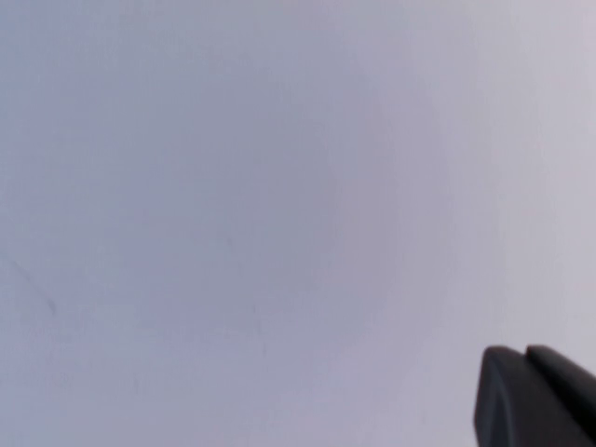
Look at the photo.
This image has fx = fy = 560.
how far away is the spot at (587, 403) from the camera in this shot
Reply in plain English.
The range from the camera to the spot at (587, 403) is 9.1 cm.
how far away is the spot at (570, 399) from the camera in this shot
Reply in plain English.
The range from the camera to the spot at (570, 399) is 9.4 cm.
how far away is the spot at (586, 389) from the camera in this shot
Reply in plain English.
The range from the camera to the spot at (586, 389) is 9.5 cm.
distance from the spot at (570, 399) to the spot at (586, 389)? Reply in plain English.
Going straight from the spot at (570, 399) to the spot at (586, 389) covers 0.4 cm.
